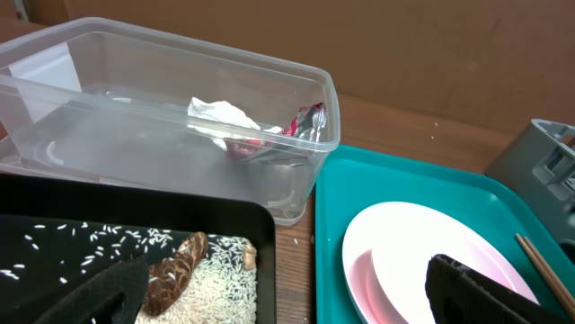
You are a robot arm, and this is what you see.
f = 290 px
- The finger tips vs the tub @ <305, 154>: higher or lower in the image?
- The finger tips are lower in the image.
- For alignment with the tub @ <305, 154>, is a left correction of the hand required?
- no
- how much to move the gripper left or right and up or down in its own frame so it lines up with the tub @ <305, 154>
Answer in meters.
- To center the tub @ <305, 154> on the tool axis, the gripper moves 0.02 m to the right and 0.03 m down.
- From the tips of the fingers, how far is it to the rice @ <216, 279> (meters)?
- Around 0.17 m, I'd say.
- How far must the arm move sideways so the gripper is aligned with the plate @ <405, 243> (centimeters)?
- 12 cm to the right to line up with the plate @ <405, 243>.
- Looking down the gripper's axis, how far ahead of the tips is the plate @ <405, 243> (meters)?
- 0.17 m along the approach axis.
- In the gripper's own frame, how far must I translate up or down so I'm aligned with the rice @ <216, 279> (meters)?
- The TCP, moving up or down in the gripper frame to center on the rice @ <216, 279>, needs to go 0.12 m down.
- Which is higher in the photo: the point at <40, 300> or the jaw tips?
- In the photo, the jaw tips appear higher than the point at <40, 300>.
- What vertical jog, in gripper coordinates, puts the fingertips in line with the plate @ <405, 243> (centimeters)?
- The TCP, moving up or down in gripper coordinates to center on the plate @ <405, 243>, needs to go 14 cm down.
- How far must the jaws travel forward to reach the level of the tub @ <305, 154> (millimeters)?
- The tub @ <305, 154> is 155 mm ahead.
